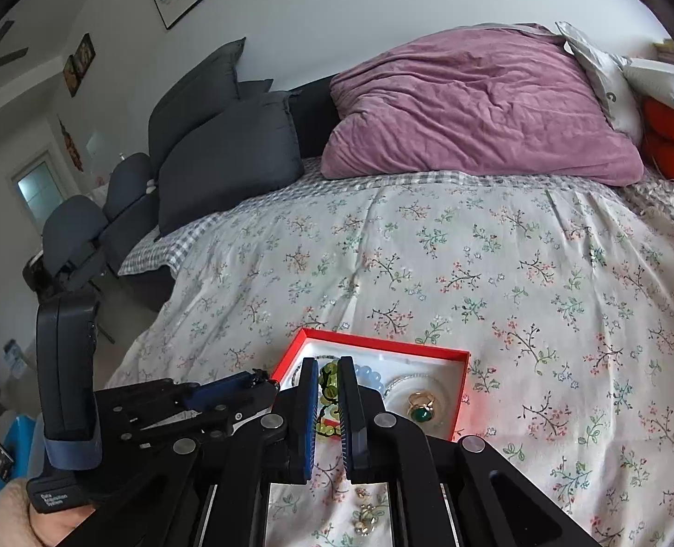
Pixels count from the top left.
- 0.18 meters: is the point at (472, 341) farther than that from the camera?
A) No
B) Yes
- B
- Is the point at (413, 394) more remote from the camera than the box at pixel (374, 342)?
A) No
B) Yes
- A
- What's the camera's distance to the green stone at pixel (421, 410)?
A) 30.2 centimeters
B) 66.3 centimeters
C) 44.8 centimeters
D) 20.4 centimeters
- D
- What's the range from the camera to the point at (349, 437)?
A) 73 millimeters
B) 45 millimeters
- A
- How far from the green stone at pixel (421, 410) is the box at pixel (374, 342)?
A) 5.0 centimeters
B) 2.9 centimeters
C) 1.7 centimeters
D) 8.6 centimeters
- D
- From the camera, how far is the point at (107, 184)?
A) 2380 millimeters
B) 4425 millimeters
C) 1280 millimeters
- C
